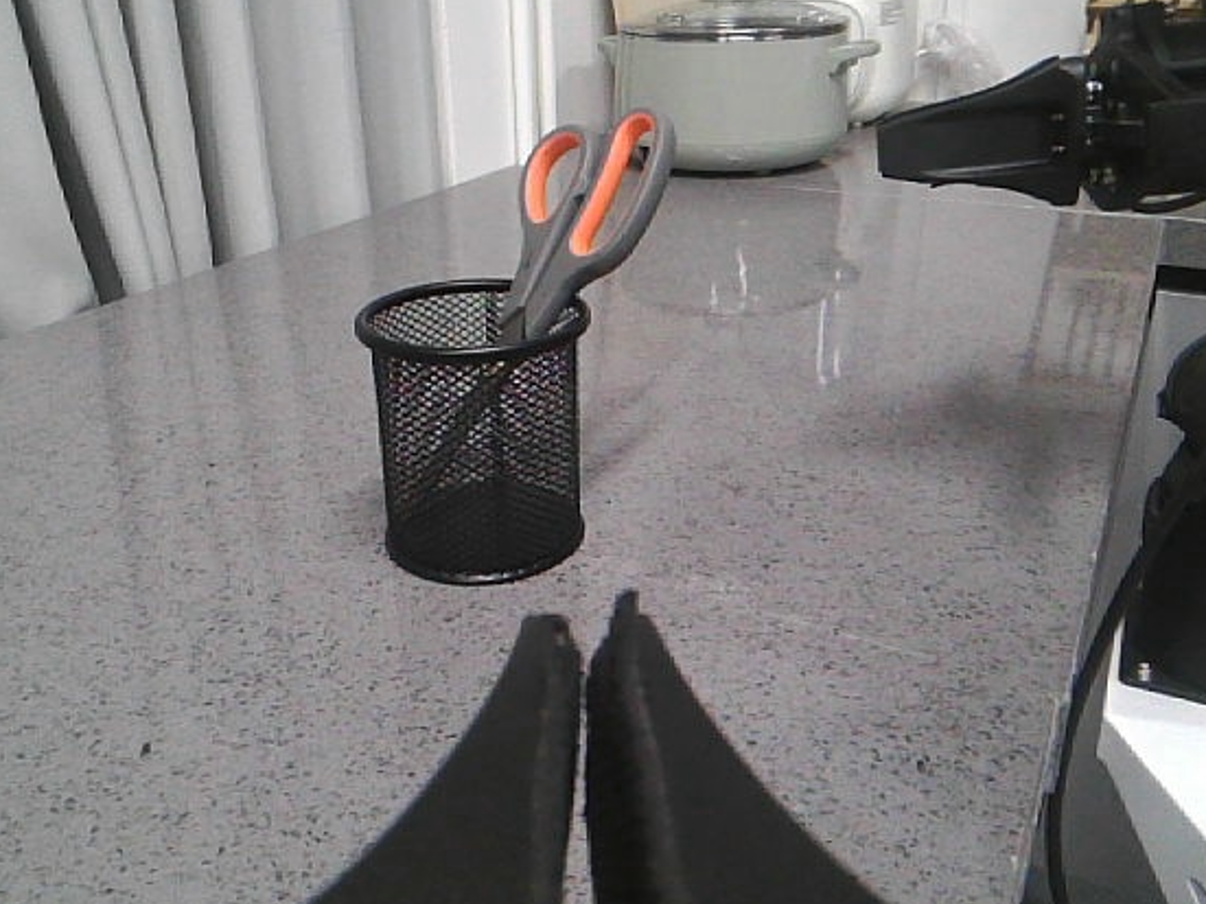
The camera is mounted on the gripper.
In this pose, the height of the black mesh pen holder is 9.6 cm.
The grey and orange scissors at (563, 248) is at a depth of 41.9 cm.
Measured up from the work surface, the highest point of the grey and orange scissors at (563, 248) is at 15.2 cm.
